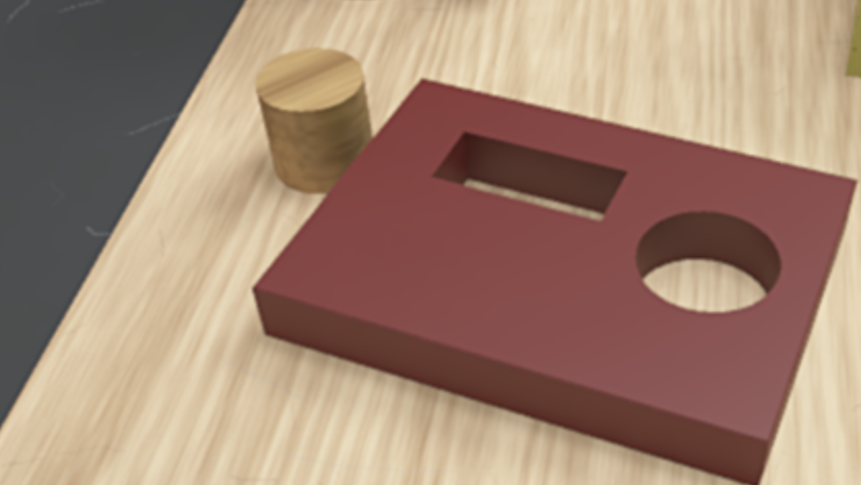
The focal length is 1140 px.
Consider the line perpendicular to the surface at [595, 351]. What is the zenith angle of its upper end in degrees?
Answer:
Roughly 0°.
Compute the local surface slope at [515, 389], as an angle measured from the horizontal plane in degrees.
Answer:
Roughly 90°.
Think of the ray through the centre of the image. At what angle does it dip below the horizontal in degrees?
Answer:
Roughly 42°.
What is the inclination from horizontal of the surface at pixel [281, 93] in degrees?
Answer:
Roughly 0°.
